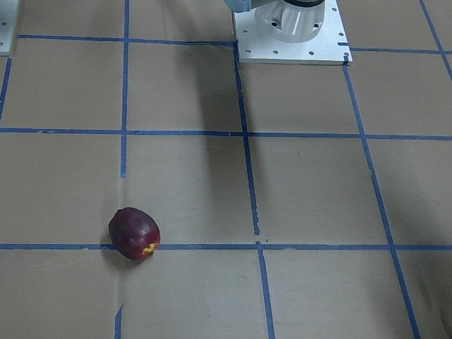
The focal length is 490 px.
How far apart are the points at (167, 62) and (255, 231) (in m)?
0.418
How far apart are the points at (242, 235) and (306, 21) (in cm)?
50.4
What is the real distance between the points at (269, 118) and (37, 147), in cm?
46.5
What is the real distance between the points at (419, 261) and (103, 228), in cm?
55.5
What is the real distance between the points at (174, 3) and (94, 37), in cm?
21.1
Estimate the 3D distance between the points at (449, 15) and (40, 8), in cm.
96.4
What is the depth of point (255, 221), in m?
0.894
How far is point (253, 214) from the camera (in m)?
0.898
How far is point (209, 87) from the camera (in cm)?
103.6
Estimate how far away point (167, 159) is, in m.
0.944
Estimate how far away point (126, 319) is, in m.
0.793
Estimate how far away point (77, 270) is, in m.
0.830
